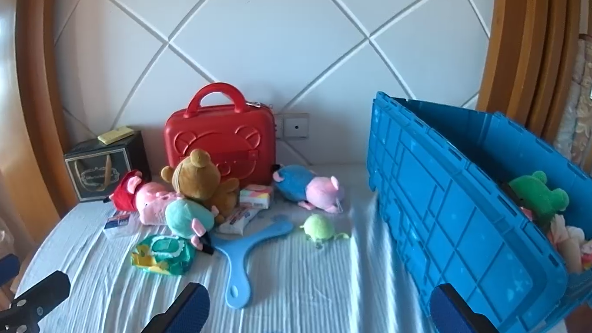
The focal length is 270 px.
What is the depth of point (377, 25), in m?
0.657
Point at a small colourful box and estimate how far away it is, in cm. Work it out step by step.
Pixel: (256, 195)
Opposite edges: (239, 194), (271, 197)
Size in the image = √((271 − 239)² + (197 − 194)²) = 32 px
Physical size ≈ 8.0 cm
Distance = focal length × physical size / size in the image = 270 × 8.0 / 32 = 67.5 cm
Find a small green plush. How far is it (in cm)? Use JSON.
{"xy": [532, 189], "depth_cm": 34.9}
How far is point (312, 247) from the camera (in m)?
0.589
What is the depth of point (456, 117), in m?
0.638
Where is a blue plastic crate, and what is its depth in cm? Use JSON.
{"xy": [437, 162], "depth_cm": 34.2}
